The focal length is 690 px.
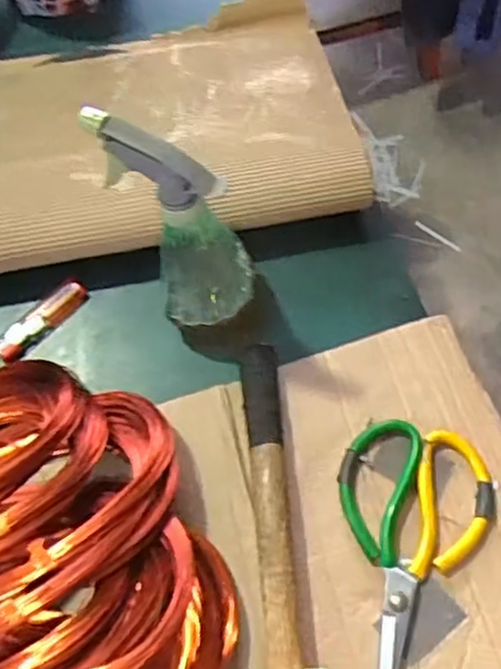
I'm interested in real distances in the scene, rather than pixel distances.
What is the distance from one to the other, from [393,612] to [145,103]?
1.544ft

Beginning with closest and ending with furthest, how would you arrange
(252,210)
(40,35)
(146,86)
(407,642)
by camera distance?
(407,642), (252,210), (146,86), (40,35)

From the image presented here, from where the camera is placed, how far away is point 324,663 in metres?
0.46

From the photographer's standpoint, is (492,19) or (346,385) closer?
(346,385)

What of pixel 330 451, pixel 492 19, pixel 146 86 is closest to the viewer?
pixel 330 451

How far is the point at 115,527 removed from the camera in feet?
1.48

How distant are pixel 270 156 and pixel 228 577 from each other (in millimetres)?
331

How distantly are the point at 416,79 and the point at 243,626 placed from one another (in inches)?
63.51

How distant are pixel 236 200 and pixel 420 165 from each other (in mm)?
1183

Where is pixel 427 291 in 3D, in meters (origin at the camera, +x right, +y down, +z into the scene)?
(0.386, -0.094, 1.483)

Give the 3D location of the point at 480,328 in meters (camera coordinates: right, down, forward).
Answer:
(0.483, -0.014, 1.432)

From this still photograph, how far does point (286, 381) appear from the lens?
53.2 cm

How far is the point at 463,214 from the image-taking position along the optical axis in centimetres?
156.5

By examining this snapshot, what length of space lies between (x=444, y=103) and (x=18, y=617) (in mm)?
1621

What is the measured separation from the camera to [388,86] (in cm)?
179.7

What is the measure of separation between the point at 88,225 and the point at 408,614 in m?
0.37

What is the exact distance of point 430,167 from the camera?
5.341ft

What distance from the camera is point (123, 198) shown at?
21.76 inches

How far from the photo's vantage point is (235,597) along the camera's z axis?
475 millimetres

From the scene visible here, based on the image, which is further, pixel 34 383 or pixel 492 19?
pixel 492 19

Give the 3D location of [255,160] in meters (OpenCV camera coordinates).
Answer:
(0.004, -0.148, 0.575)

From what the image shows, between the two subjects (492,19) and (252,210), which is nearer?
(252,210)

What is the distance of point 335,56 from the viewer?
5.858 ft
